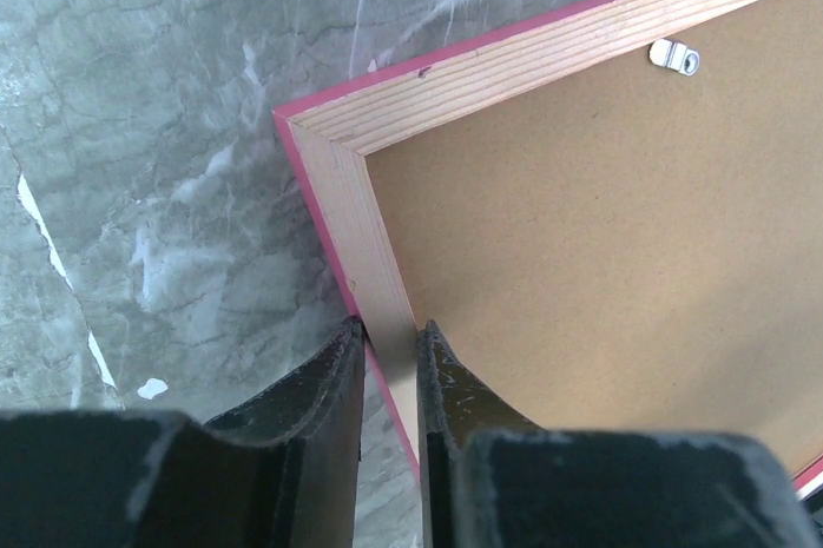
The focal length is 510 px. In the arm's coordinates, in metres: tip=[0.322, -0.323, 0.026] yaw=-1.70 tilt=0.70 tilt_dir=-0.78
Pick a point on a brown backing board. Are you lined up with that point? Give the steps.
Brown backing board: at (650, 223)
Going straight down, the gripper lands at: (390, 324)
Error right in the picture ≈ 0.104 m
Error up in the picture ≈ 0.020 m
Picture right, in the arm's axes = (cos(yaw), sin(yaw)) = (cos(-1.70), sin(-1.70)) = (-0.129, -0.992)
Picture up, in the arm's axes = (-sin(yaw), cos(yaw)) = (0.992, -0.129)
Move = error right × picture right + error up × picture up = 0.104 × (-0.129, -0.992) + 0.020 × (0.992, -0.129) = (0.006, -0.106) m
Goal = tip + move = (0.322, -0.323) + (0.006, -0.106) = (0.328, -0.429) m
Distance to move = √(0.006² + (-0.106)²) = 0.106 m
Lined up (within 0.02 m)? 0.106 ≥ 0.02, so no
